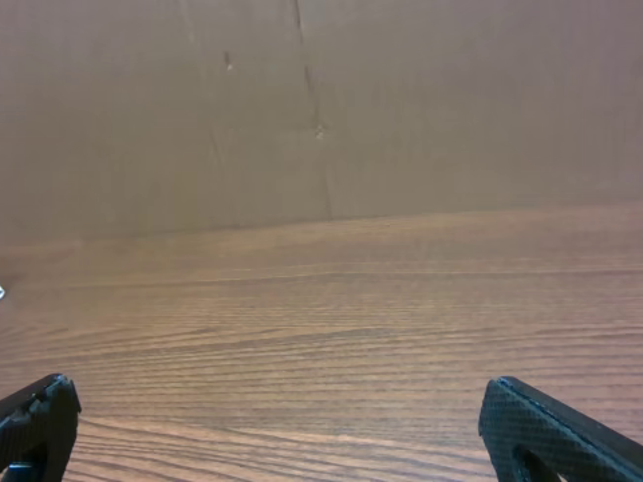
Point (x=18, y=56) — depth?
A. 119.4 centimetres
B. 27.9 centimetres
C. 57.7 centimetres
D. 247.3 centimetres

C

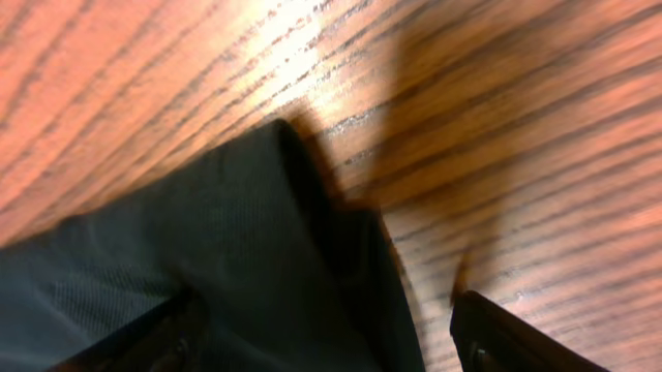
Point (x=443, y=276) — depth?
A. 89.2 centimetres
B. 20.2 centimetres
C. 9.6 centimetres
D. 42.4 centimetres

C

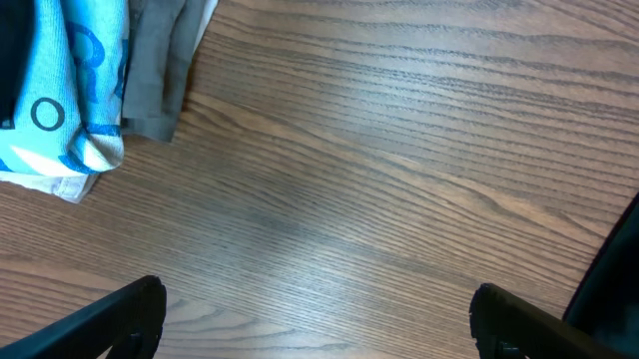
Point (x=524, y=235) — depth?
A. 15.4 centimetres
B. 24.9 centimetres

B

